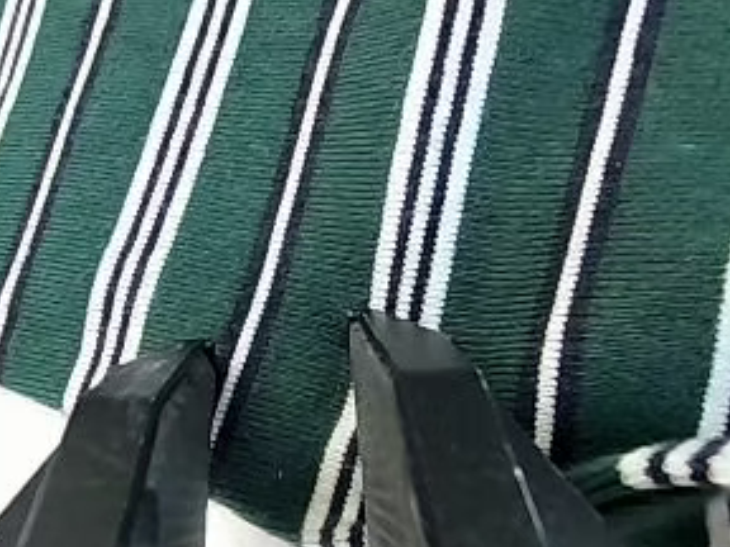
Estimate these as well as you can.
<question>Camera distance of pixel <302, 125> (cm)? Answer in JSON.</question>
<answer>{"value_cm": 11.3}</answer>
<question>Estimate the distance that separates pixel <705, 370> and pixel <302, 125>. (Unit: cm) Answer in JSON.</question>
<answer>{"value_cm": 6.0}</answer>
<question>Estimate how far from the lens pixel <705, 370> is. (Unit: cm) Answer in JSON.</question>
<answer>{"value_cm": 9.2}</answer>
<question>Estimate the distance from the camera to pixel <690, 46>. (Unit: cm) Answer in JSON.</question>
<answer>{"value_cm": 10.3}</answer>
<question>Can you tell how far pixel <221, 26> is from the camera (cm)? Answer in JSON.</question>
<answer>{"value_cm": 12.3}</answer>
<question>Please give distance of pixel <713, 421> from pixel <386, 251>. (Unit: cm) Answer in JSON.</question>
<answer>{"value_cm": 4.2}</answer>
<question>What's the as-the-crow-flies distance from pixel <690, 46> to pixel <254, 507> (cm)? Answer in JSON.</question>
<answer>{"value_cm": 7.9}</answer>
